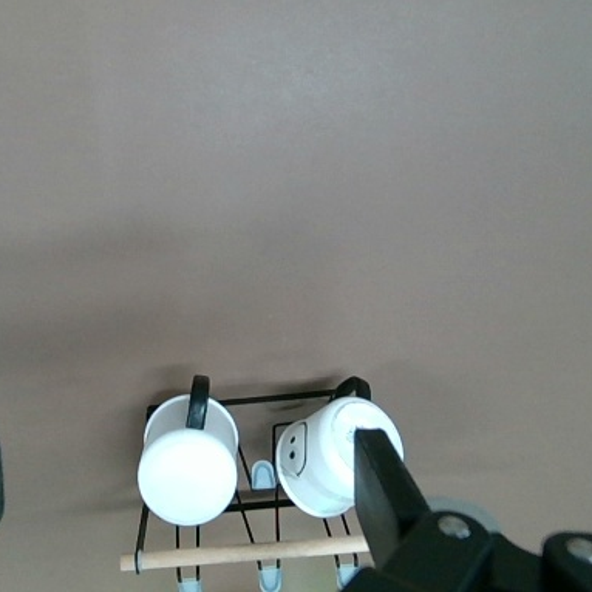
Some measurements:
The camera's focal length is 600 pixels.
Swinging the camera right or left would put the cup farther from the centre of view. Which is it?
right
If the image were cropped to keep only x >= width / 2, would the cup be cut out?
yes
